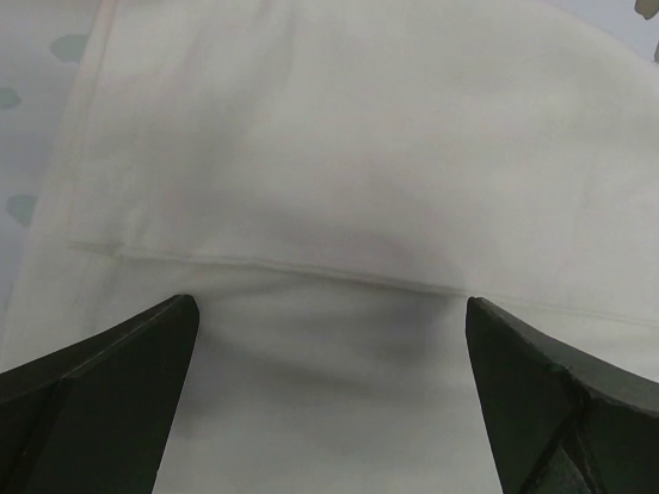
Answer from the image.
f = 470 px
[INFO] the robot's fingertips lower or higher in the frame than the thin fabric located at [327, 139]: lower
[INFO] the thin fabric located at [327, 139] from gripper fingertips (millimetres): 55
